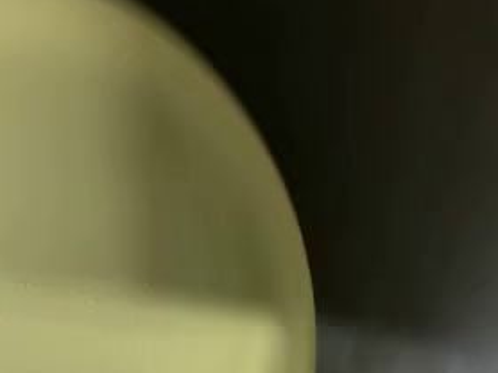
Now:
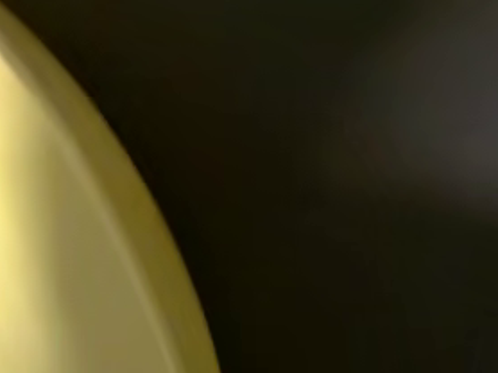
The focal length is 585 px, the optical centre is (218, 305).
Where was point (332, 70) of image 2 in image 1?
[451, 76]
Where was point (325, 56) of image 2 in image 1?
[450, 67]
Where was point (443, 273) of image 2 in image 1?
[469, 193]
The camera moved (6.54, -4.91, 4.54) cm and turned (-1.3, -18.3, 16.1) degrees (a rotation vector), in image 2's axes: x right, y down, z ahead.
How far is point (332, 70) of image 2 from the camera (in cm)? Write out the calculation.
In image 1: (451, 76)
Lens distortion: small
Corrected for the turn = (451, 76) rotated by (1.3, 18.3, -16.1) degrees = (612, -81)
Disparity in x = 612 - 332 = 280 px
Pixels from centre = 612 - 218 = 394 px
Depth = (focal length * move right - pixels from centre * move ahead) / disparity = (585 * 6.54 - 394 * 4.54) / 280 = (3825.9 - 1788.76) / 280 = 2037.14 / 280 = 7.3 cm
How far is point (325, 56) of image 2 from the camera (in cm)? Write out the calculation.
In image 1: (450, 67)
Lens distortion: small
Corrected for the turn = (450, 67) rotated by (1.3, 18.3, -16.1) degrees = (608, -90)
Disparity in x = 608 - 325 = 283 px
Pixels from centre = 608 - 218 = 390 px
Depth = (focal length * move right - pixels from centre * move ahead) / disparity = (585 * 6.54 - 390 * 4.54) / 283 = (3825.9 - 1770.6) / 283 = 2055.3 / 283 = 7.3 cm
